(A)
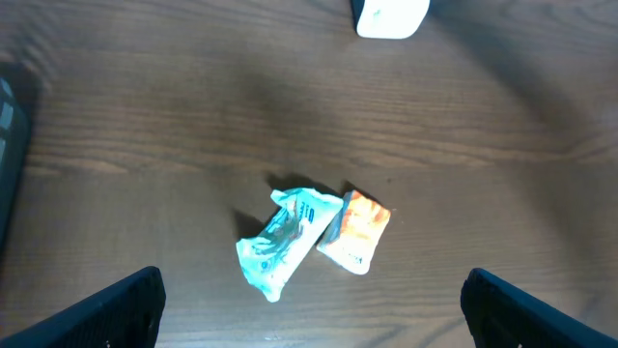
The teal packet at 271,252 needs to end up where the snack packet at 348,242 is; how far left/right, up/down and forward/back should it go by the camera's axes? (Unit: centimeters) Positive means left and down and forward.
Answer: -7.5, -0.5, 2.1
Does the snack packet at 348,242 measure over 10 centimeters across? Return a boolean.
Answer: false
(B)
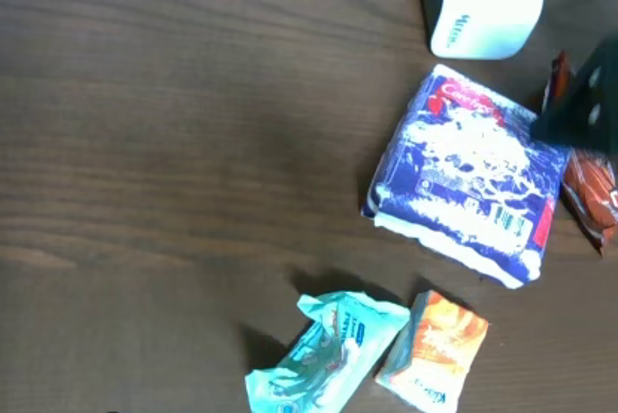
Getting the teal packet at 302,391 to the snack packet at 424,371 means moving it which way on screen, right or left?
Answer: right
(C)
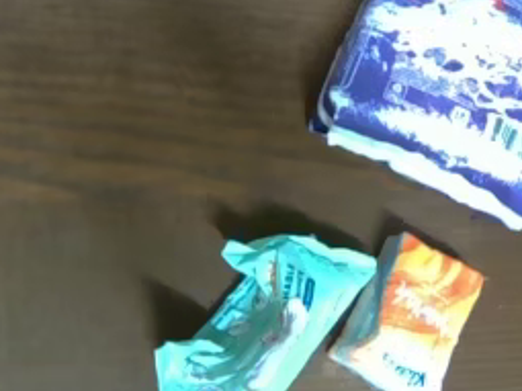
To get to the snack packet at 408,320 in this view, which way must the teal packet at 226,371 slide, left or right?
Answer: right
